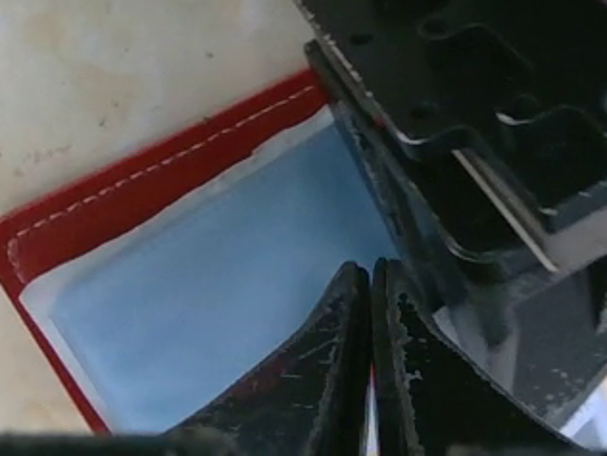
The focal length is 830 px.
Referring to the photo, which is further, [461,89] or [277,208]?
[277,208]

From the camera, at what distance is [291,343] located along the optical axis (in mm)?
105

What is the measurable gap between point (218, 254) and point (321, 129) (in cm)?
3.0

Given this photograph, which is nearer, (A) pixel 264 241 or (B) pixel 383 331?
(B) pixel 383 331

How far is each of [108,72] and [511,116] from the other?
8.3cm

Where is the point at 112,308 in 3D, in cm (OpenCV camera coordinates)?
(-3.2, 1.3, 14.8)

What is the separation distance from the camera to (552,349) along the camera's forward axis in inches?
5.45

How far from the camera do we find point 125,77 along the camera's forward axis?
0.149 m

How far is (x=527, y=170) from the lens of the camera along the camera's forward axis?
0.086 metres

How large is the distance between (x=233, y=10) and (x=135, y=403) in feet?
0.239

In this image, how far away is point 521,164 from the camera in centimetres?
8.6

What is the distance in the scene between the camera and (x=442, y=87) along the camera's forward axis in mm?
98

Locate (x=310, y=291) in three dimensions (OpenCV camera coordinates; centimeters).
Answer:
(0.2, 1.2, 16.2)

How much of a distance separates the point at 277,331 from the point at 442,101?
0.077 meters

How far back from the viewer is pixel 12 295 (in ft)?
0.484

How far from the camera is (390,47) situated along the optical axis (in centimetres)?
10.7

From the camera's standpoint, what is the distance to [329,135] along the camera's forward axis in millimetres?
156

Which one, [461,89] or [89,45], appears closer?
[461,89]

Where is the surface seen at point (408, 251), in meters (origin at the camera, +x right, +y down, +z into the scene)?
(0.018, 0.004, 0.141)

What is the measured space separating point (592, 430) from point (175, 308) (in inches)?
4.74

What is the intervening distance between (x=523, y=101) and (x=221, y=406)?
4.5 cm
